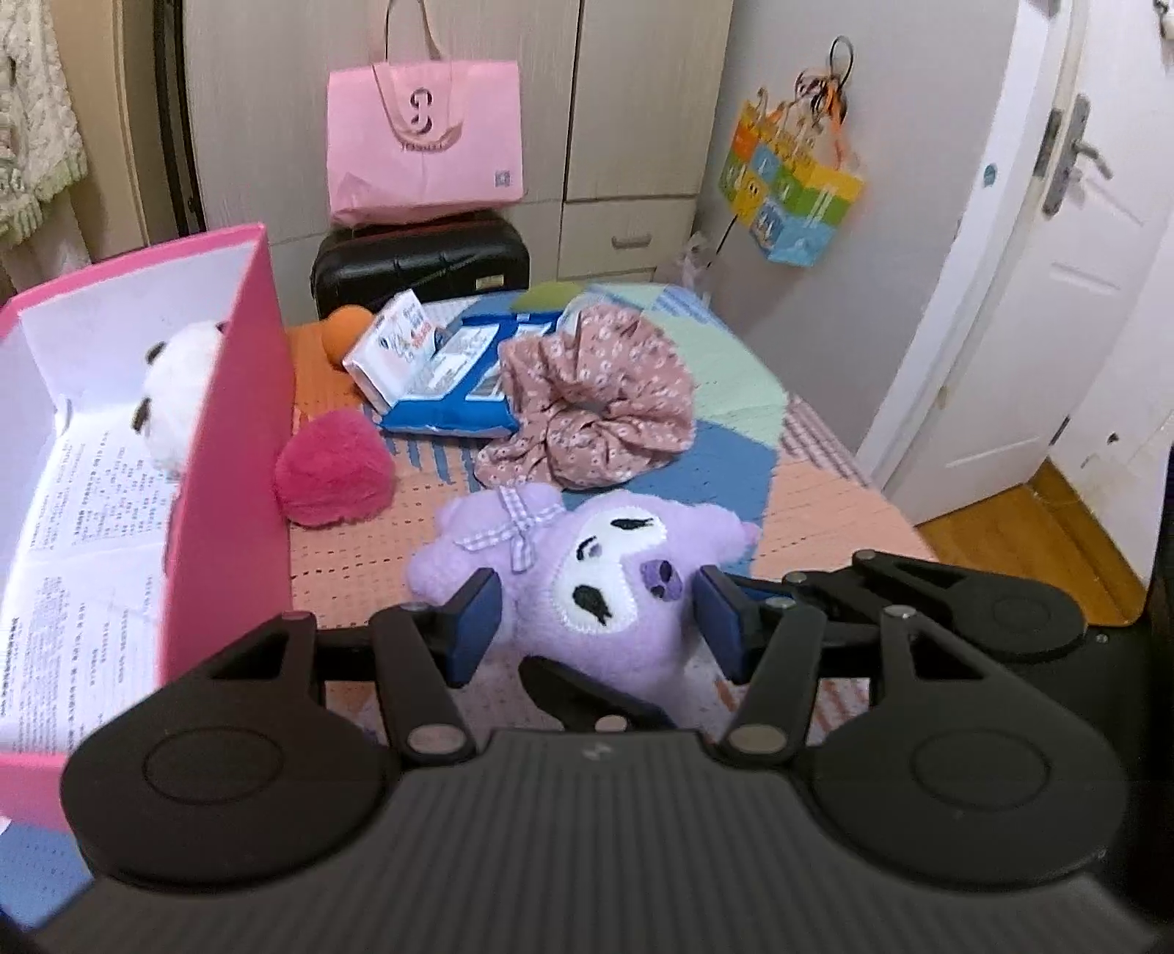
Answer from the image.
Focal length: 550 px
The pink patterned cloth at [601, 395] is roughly 9.6 cm across.
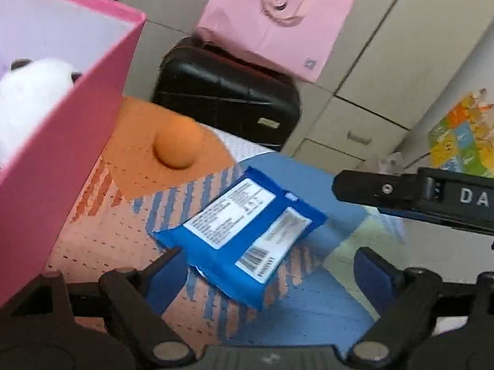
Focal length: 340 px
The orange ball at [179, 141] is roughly 4.0 cm across.
